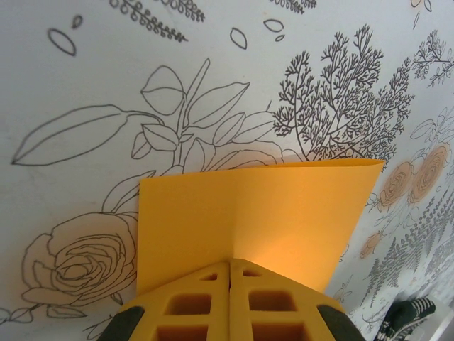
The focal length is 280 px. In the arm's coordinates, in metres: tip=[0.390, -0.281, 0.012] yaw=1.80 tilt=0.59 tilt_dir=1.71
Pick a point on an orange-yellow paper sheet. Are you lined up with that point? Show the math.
Orange-yellow paper sheet: pixel (286, 218)
Spot straight below the gripper: (227, 271)
Offset right in the picture ≈ 0.023 m
Offset up in the picture ≈ 0.014 m
Picture right, in the arm's axes = (cos(yaw), sin(yaw)) = (cos(1.80), sin(1.80)) = (-0.227, 0.974)
Picture up, in the arm's axes = (-sin(yaw), cos(yaw)) = (-0.974, -0.227)
Move = offset right × picture right + offset up × picture up = 0.023 × (-0.227, 0.974) + 0.014 × (-0.974, -0.227) = (-0.019, 0.019) m
Goal = tip + move = (0.390, -0.281) + (-0.019, 0.019) = (0.371, -0.262) m
Length of the move = √((-0.019)² + 0.019²) = 0.027 m
Lined up (within 0.02 m)? 0.027 ≥ 0.02, so no
